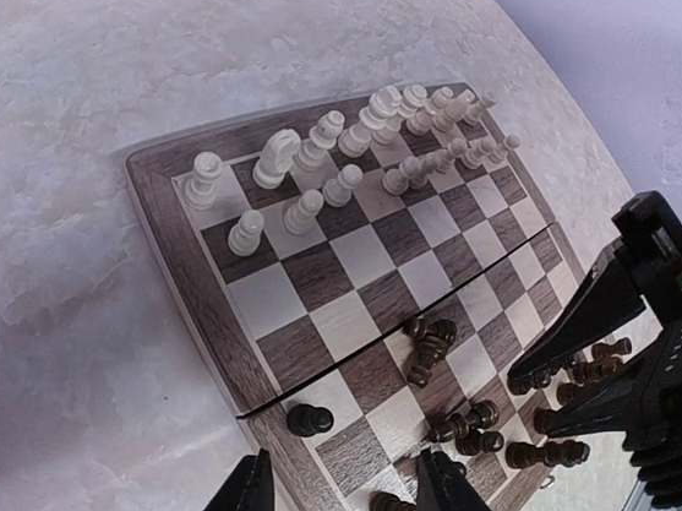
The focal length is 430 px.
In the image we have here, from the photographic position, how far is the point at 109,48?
0.245 meters

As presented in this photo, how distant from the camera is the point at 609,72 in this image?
1.651 ft

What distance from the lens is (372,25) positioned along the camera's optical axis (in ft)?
1.208

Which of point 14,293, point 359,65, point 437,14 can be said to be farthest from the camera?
point 437,14

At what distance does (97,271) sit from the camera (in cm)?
19.9

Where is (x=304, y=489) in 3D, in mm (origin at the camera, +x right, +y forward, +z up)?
(-17, 180, -108)

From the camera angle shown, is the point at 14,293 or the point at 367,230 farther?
the point at 367,230

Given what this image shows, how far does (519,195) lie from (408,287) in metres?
0.145

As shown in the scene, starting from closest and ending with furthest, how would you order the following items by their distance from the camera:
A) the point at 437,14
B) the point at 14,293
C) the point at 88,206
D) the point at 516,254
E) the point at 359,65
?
the point at 14,293 < the point at 88,206 < the point at 516,254 < the point at 359,65 < the point at 437,14

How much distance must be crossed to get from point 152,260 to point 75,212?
5.2 cm

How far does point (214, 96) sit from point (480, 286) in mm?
214

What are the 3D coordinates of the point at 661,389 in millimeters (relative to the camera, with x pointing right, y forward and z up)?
(72, 76, -30)

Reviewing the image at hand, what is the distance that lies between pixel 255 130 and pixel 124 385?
15.6 centimetres

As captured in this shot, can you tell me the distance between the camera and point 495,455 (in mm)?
229

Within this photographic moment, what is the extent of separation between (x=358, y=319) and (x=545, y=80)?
0.449 m

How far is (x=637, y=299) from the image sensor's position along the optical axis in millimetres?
135

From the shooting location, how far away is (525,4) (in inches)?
21.47

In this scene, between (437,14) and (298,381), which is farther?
(437,14)

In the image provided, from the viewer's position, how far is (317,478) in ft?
0.605

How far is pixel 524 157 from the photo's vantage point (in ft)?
1.282

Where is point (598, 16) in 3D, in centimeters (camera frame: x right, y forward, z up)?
(36.6, 47.5, 34.0)

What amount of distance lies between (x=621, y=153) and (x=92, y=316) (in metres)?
0.676
